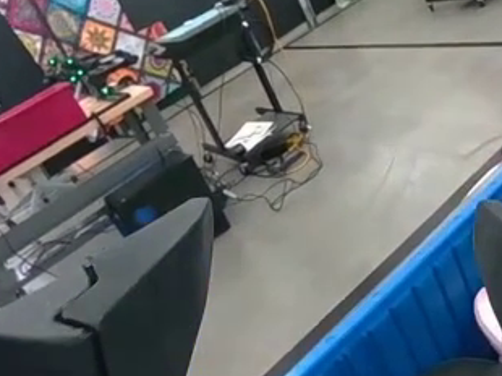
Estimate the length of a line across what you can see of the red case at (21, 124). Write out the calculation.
Real span: about 23.0 cm
Edges: (13, 109), (36, 151)
Apparent span = sqrt((36 - 13)^2 + (151 - 109)^2) = 48 px
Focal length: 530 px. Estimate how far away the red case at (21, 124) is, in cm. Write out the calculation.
Distance = focal length * real span / apparent span = 530 * 23.0 / 48 = 254.0 cm
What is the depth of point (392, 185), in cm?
255.2
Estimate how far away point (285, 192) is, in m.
2.917
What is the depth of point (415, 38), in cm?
412.0
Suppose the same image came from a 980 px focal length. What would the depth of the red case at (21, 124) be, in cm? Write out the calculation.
Distance = focal length * real span / apparent span = 980 * 23.0 / 48 = 469.6 cm
